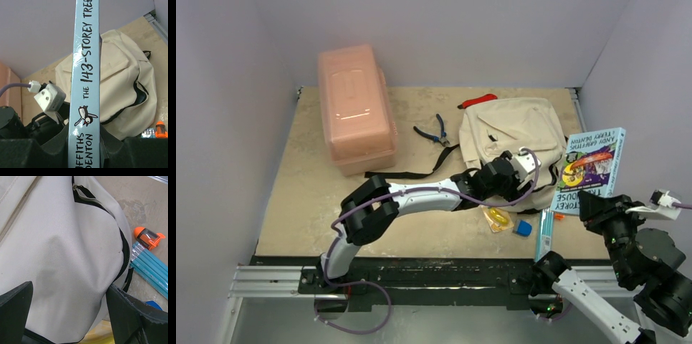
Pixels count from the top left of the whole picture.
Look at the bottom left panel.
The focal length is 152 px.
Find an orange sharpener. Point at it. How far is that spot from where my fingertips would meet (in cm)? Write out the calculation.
Where the fingertips would meet: at (68, 285), depth ≈ 14.8 cm
Orange sharpener: at (148, 237), depth ≈ 26.2 cm
Forward = object depth - fingertip depth = 26.2 - 14.8 = 11.4 cm
Right of the fingertips ≈ 13.3 cm
Down from the fingertips ≈ -6.5 cm
Distance = sqrt(forward^2 + right^2 + down^2) = sqrt(11.4^2 + 13.3^2 + (-6.5)^2) = 18.7 cm
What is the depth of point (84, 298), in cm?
14.1
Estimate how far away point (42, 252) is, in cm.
15.3
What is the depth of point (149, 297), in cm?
25.3
